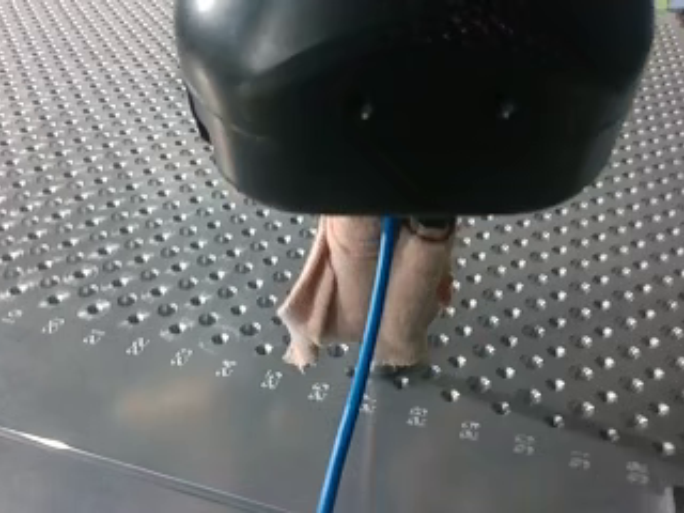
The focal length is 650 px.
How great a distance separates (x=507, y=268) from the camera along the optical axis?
323 millimetres

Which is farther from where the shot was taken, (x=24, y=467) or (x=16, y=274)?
(x=16, y=274)

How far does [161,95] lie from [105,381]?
0.289 m

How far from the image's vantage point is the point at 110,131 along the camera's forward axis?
433 millimetres

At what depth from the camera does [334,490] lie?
8.39 inches

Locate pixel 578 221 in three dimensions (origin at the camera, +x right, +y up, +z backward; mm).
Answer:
(131, 19, -361)

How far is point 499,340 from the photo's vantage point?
279mm

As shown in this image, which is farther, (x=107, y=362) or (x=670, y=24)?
(x=670, y=24)

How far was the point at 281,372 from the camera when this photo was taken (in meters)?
0.260

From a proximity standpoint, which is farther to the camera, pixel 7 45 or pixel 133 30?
pixel 133 30

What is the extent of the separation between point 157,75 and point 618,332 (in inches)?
15.46

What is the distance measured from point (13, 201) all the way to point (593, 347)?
12.04 inches

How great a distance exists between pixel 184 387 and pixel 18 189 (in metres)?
0.190

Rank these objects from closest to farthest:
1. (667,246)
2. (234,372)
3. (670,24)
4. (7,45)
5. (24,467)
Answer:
(24,467), (234,372), (667,246), (7,45), (670,24)

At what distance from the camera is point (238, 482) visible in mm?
218

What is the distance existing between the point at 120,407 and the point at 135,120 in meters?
0.262

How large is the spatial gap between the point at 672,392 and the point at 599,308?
2.04 inches

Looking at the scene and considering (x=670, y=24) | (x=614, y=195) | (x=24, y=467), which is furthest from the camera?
(x=670, y=24)

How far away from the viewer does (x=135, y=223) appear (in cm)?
34.6

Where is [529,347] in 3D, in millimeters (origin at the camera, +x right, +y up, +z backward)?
(80, -39, -276)

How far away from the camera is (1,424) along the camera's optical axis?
23.4 centimetres

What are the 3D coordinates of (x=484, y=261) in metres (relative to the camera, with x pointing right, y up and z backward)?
(0.072, -0.003, -0.327)

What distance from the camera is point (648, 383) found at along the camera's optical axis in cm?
26.4
